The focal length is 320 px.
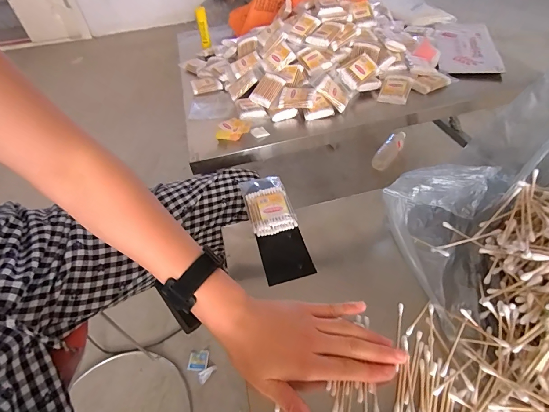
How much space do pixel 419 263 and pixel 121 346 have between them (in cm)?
83.2

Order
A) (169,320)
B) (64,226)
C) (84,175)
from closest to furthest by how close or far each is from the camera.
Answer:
(84,175) → (64,226) → (169,320)

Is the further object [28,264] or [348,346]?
[28,264]

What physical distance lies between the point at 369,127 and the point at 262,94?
29.38 inches

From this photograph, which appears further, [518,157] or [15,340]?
[518,157]

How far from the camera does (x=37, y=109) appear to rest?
0.802 feet

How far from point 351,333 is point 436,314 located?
3.89 inches

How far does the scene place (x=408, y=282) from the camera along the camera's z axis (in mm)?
379

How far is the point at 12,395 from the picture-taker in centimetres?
31.4

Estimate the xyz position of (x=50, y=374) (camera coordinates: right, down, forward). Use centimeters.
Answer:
(-24.6, 18.5, 34.5)

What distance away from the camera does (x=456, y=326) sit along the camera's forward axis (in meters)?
0.320

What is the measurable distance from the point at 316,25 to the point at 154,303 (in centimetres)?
83.8

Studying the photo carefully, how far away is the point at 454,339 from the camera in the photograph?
0.318m

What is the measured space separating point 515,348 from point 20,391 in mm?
476

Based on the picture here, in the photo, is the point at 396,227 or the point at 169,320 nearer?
the point at 396,227

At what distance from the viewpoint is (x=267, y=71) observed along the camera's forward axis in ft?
2.326

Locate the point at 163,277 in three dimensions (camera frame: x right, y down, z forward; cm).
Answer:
(-10.9, 7.0, 31.1)

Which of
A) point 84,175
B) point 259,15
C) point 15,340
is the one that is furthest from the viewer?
point 259,15

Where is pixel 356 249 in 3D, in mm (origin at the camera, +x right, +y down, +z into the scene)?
(109, 58, 424)

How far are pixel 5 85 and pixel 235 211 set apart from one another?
0.339 metres

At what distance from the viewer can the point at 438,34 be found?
0.893m

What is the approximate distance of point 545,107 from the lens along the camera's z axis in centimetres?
39.5

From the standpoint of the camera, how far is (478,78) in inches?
28.77
